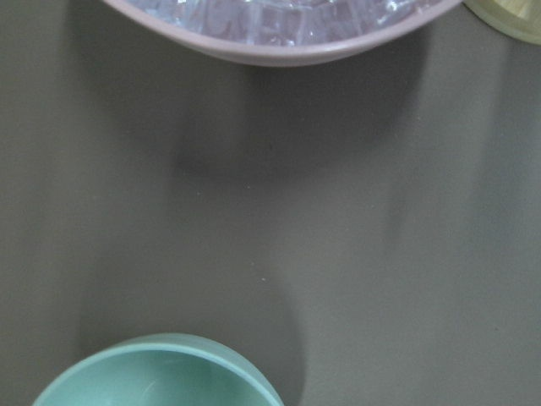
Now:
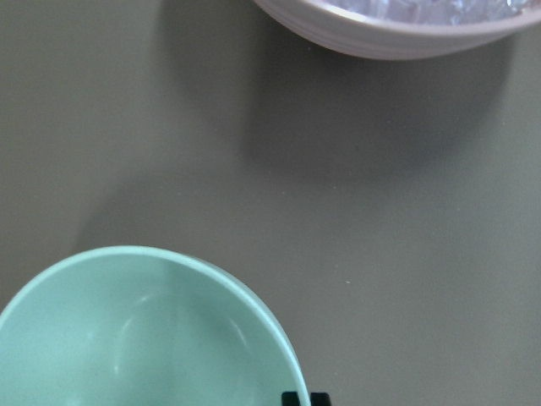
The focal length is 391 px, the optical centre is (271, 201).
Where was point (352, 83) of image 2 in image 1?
[265, 80]
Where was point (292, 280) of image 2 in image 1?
[211, 278]
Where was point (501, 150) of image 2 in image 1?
[417, 145]
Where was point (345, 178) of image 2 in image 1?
[260, 178]
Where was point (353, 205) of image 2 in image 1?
[269, 204]
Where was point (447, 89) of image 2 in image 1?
[362, 83]
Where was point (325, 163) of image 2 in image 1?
[241, 163]
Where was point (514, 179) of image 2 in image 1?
[429, 174]
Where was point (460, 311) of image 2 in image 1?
[375, 303]
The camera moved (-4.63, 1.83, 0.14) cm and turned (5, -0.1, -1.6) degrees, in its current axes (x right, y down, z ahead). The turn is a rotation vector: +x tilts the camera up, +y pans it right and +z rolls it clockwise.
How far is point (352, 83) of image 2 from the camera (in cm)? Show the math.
Same point in image 1: (265, 80)
Lens distortion: small
Without the rotation = (265, 80) rotated by (-5, 0.1, 1.6) degrees = (269, 116)
Disparity in x = 269 − 352 = -83 px
Pixels from centre = 269 − 271 = -2 px
Depth = (focal length × move right − pixels from centre × move ahead) ÷ disparity = (391 × (-4.63) − (-2) × 0.14) ÷ (-83) = (-1810.33 − (-0.28)) ÷ (-83) = -1810.05 ÷ (-83) = 21.8 cm
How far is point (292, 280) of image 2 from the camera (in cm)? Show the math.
Same point in image 1: (211, 278)
Lens distortion: small
Without the rotation = (211, 278) rotated by (-5, 0.1, 1.6) degrees = (208, 312)
Disparity in x = 208 − 292 = -84 px
Pixels from centre = 208 − 271 = -63 px
Depth = (focal length × move right − pixels from centre × move ahead) ÷ disparity = (391 × (-4.63) − (-63) × 0.14) ÷ (-84) = (-1810.33 − (-8.82)) ÷ (-84) = -1801.51 ÷ (-84) = 21.4 cm
